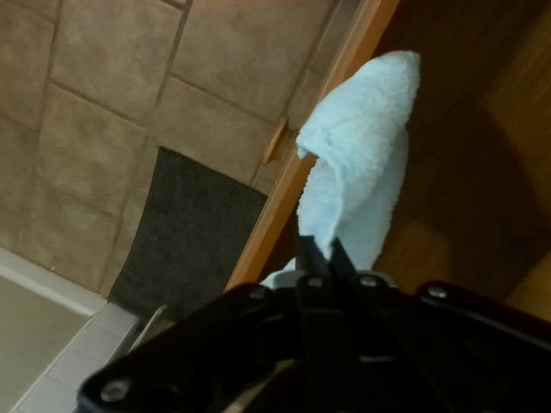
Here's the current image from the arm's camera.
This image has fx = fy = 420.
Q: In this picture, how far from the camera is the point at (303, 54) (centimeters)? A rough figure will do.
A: 98 cm
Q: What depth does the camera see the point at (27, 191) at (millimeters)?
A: 1271 mm
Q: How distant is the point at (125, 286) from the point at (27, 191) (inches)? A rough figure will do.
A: 17 in
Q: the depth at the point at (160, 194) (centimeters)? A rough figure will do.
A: 118 cm
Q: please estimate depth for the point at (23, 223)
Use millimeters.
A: 1329 mm
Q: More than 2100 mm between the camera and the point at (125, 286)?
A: no
